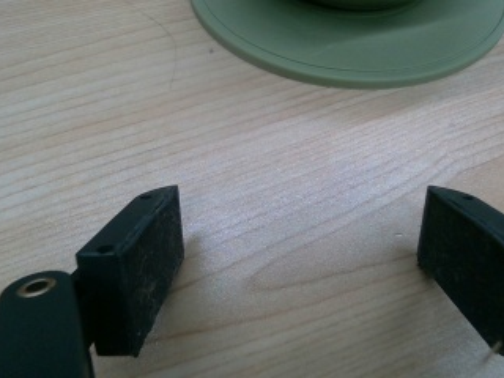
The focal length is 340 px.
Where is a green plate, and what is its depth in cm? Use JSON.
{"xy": [325, 46], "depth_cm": 14.4}
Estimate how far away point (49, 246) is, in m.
0.107
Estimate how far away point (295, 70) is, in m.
0.138
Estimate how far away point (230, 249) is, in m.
0.106
